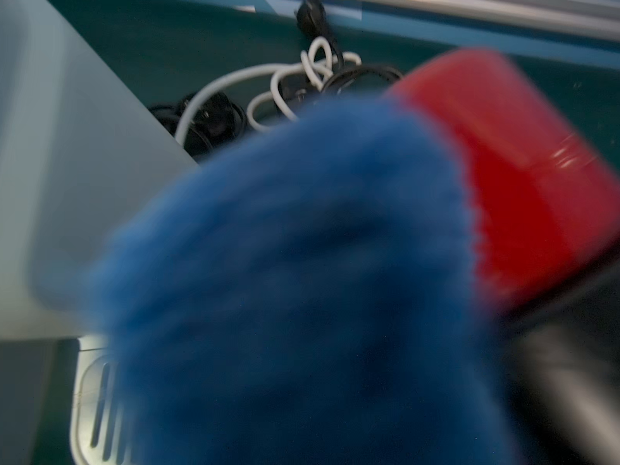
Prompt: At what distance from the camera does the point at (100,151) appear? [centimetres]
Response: In camera coordinates, the point at (100,151) has a depth of 9.1 centimetres.

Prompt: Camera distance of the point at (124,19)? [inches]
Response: The camera sees the point at (124,19) at a depth of 13.1 inches.

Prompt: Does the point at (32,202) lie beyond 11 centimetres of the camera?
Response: No

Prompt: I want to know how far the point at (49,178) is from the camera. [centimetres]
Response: Along the camera's viewing axis, the point at (49,178) is 7.3 centimetres out.

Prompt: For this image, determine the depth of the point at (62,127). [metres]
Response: The distance between the lens and the point at (62,127) is 0.078 metres.

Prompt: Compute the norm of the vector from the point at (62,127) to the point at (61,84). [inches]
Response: As the crow flies, the point at (62,127) to the point at (61,84) is 0.5 inches.

